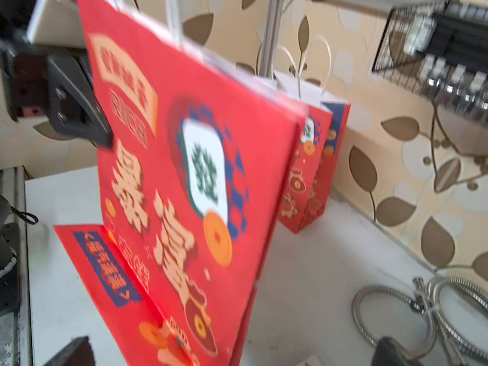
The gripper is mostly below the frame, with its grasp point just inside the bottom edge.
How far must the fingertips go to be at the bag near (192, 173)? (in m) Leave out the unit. 0.083
